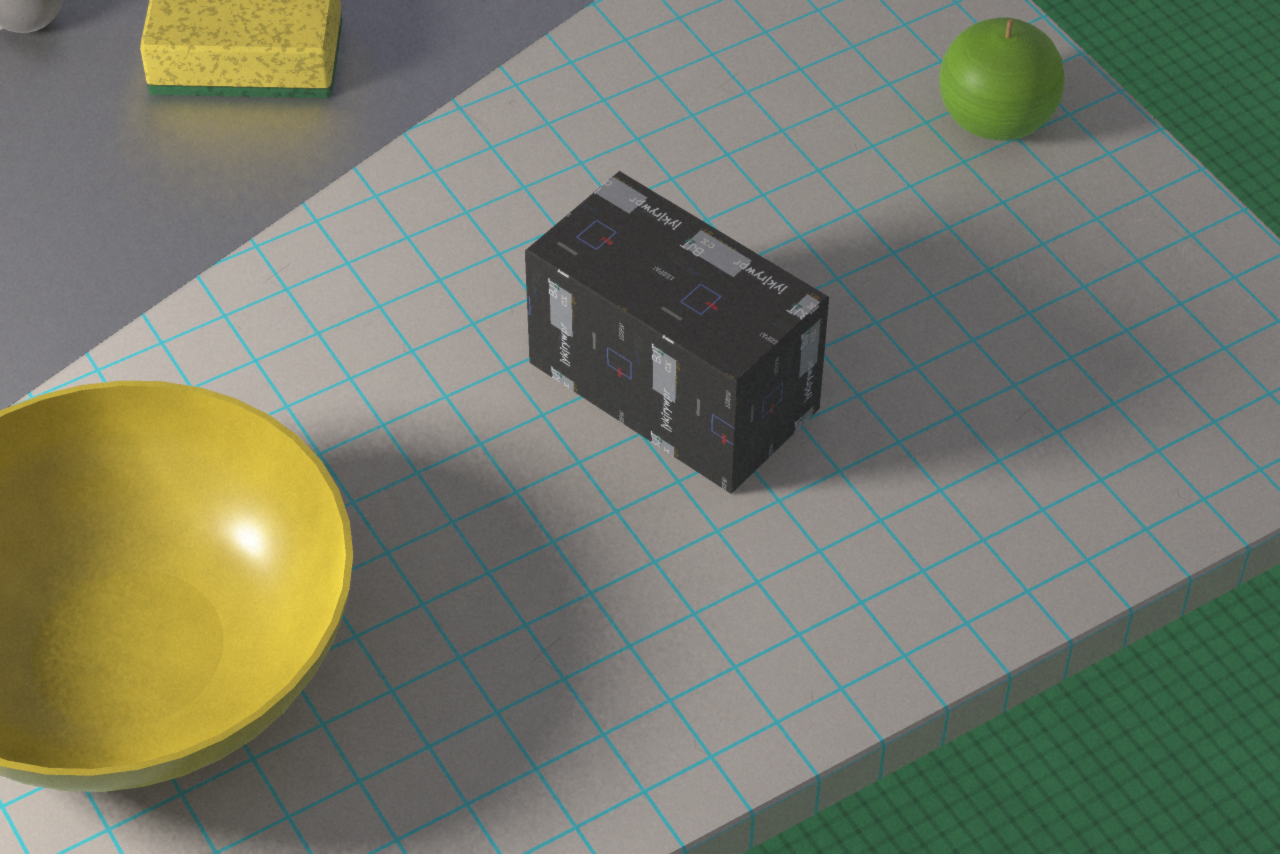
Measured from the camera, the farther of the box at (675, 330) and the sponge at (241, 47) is the sponge.
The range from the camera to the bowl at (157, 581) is 116.6 cm.
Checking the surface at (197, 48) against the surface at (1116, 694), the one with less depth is the surface at (197, 48).
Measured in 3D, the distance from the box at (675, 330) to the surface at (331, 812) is 25.0 cm.
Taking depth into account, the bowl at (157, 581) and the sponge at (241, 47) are 30.5 cm apart.
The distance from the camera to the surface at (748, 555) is 118.1 cm.
